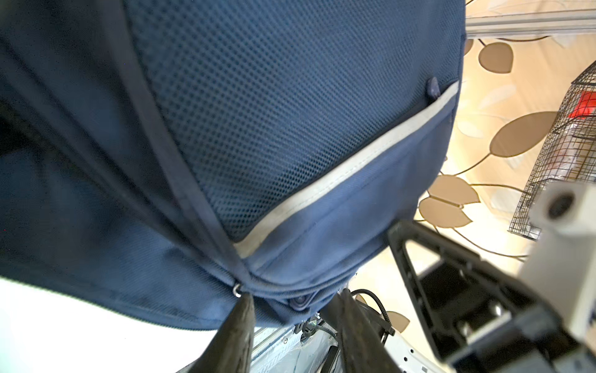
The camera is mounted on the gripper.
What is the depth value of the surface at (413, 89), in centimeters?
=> 13.7 centimeters.
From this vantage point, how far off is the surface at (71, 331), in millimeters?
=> 126 millimeters.
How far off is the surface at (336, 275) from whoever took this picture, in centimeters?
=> 15.7 centimeters.
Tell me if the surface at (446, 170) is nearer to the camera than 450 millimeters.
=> No.
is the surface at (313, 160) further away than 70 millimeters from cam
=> Yes.
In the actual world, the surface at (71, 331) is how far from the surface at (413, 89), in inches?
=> 10.1 inches.
